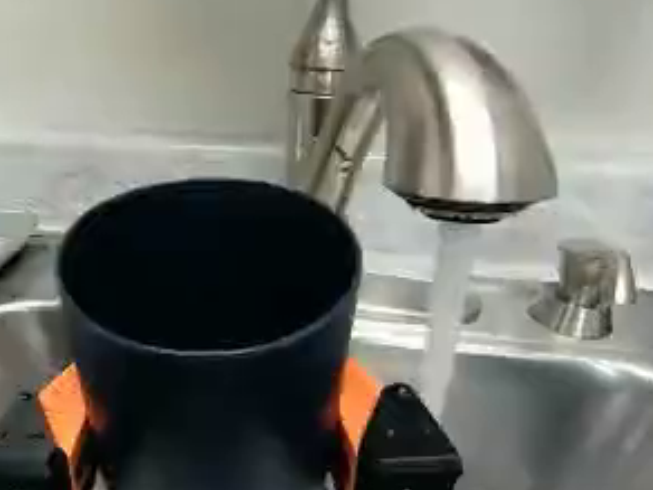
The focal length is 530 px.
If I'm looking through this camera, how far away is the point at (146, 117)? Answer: 47.6 centimeters
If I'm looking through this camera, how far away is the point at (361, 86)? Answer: 25.8 centimeters
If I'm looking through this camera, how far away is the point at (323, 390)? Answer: 12.2 centimeters
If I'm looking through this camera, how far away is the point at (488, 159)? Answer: 17.4 centimeters
